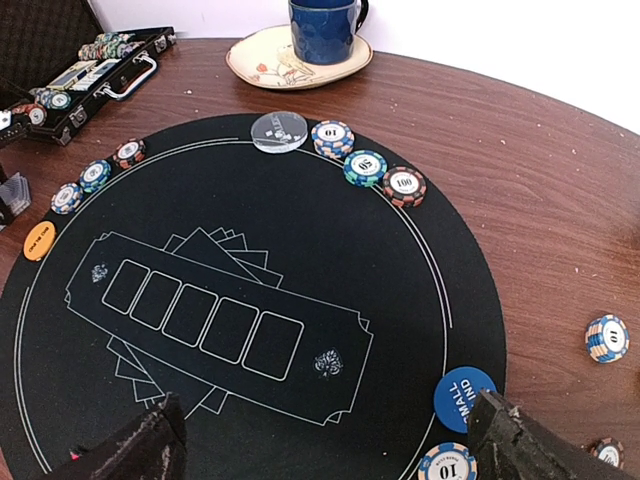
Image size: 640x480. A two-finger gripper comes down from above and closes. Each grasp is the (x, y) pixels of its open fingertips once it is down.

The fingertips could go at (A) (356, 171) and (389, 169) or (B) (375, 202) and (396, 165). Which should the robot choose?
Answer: B

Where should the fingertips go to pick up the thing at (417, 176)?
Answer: [[338, 170], [430, 194]]

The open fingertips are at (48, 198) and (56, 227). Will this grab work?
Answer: No

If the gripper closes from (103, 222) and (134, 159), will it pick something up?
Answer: No

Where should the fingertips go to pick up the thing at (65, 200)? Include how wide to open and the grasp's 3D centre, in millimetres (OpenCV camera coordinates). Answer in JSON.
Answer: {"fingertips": [[81, 167], [108, 196]], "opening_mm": 86, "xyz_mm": [-265, -65, 324]}

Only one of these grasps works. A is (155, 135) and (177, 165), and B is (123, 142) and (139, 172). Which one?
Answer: B

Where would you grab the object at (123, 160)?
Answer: [[123, 139], [136, 177]]

